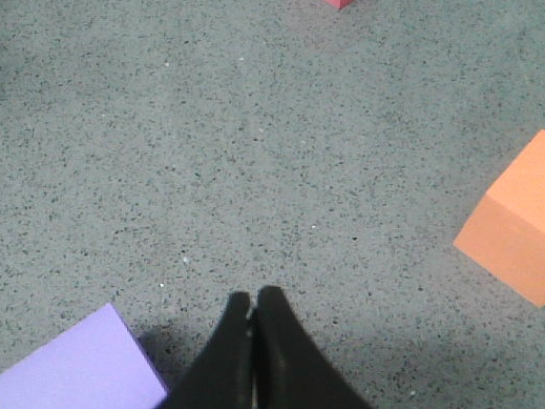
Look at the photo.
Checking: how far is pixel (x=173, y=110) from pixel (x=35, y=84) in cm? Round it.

11 centimeters

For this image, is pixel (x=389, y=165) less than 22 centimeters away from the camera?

no

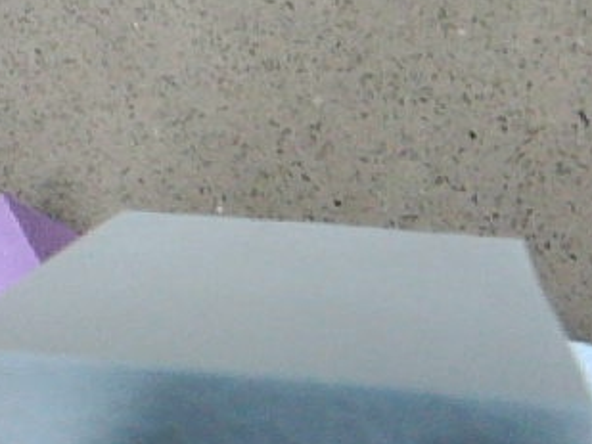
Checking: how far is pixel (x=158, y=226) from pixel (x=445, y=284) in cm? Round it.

4 centimeters

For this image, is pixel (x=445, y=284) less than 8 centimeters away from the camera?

no

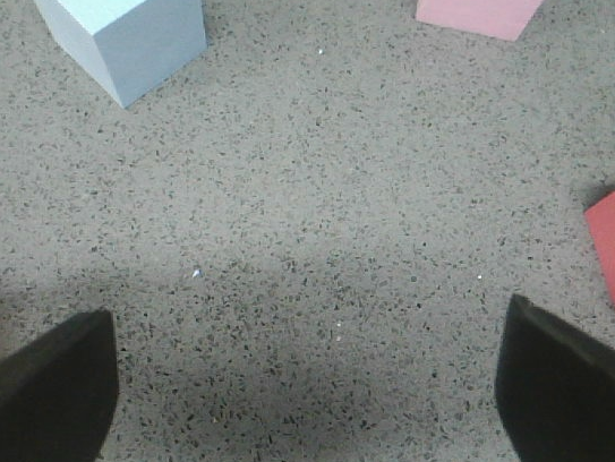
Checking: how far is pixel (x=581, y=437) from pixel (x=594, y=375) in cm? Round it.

1 centimeter

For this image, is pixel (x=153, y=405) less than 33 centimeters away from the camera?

yes

